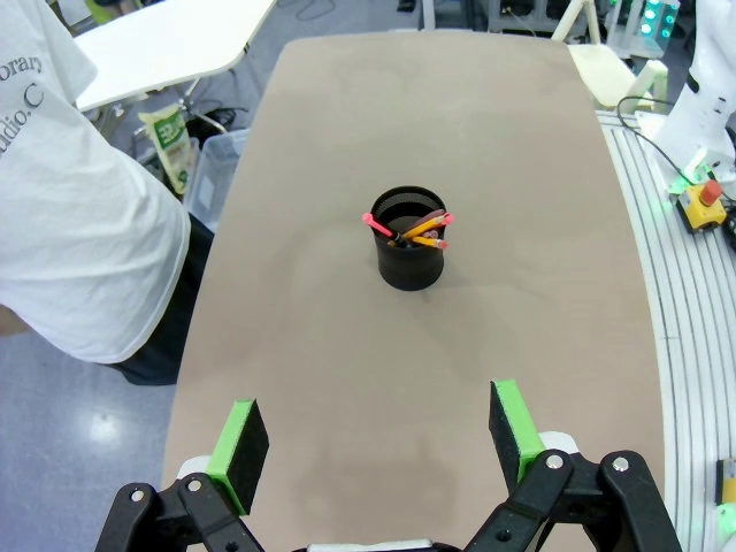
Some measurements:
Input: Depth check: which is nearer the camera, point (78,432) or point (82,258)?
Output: point (82,258)
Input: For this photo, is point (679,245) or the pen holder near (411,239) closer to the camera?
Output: the pen holder near (411,239)
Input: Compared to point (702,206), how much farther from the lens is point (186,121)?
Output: about 150.0 cm
